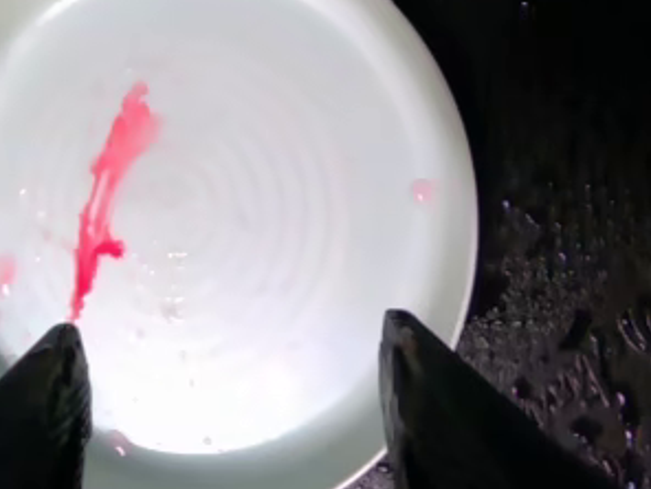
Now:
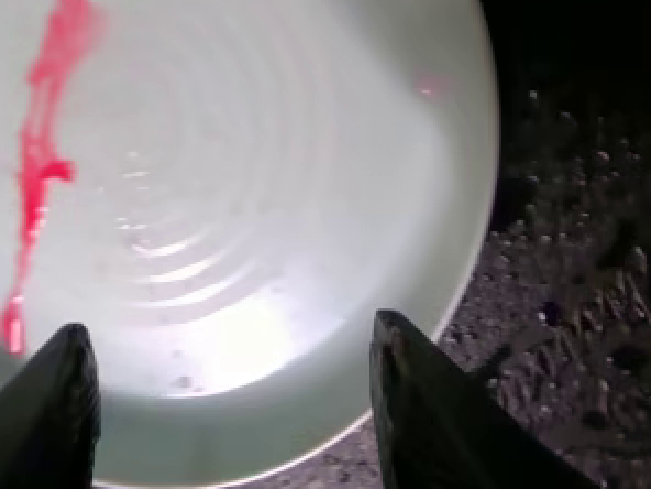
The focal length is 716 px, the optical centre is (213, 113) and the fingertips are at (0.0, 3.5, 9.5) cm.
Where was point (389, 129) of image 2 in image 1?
[390, 227]
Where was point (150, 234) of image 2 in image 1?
[185, 306]
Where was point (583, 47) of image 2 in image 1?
[545, 169]
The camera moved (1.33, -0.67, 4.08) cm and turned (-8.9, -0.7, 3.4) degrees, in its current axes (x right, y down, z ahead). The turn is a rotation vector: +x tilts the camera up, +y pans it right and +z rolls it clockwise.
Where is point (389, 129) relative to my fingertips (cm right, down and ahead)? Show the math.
In image 1: (390, 227)
Lens distortion: small
With the camera's turn undone = (390, 227) rotated by (8.9, 0.7, -3.4) degrees = (400, 104)
Shift in y = 104 − 129 = -25 px
Pixels from centre = 104 − 113 = -9 px
Depth = (focal length × move down − pixels from centre × move ahead) / shift = (716 × (-0.67) − (-9) × 4.08) / (-25) = (-479.72 − (-36.72)) / (-25) = -443 / (-25) = 17.7 cm
Right of the camera = (x − centre x) × depth / focal length = (389 − 213) × 17.7 / 716 = 4.4 cm
Down from the camera = (y − centre y) × depth / focal length = (129 − 113) × 17.7 / 716 = 0.4 cm
Offset = (right, down, depth) − fingertips = (4.4, 0.4, 17.7) − (0.0, 3.5, 9.5) = (4.4, -3.1, 8.2) cm
Would the fingertips close on that exact spot? no
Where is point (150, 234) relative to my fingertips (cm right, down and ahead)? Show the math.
In image 1: (185, 306)
Lens distortion: small
With the camera's turn undone = (185, 306) rotated by (8.9, 0.7, -3.4) degrees = (202, 192)
Shift in x = 202 − 150 = 52 px
Pixels from centre = 202 − 213 = -11 px
Depth = (focal length × move right − pixels from centre × move ahead) / shift = (716 × 1.33 − (-11) × 4.08) / 52 = (952.28 − (-44.88)) / 52 = 997.16 / 52 = 19.2 cm
Right of the camera = (x − centre x) × depth / focal length = (150 − 213) × 19.2 / 716 = -1.7 cm
Down from the camera = (y − centre y) × depth / focal length = (234 − 113) × 19.2 / 716 = 3.2 cm
Offset = (right, down, depth) − fingertips = (-1.7, 3.2, 19.2) − (0.0, 3.5, 9.5) = (-1.7, -0.3, 9.7) cm
Would the fingertips close on that exact spot? no
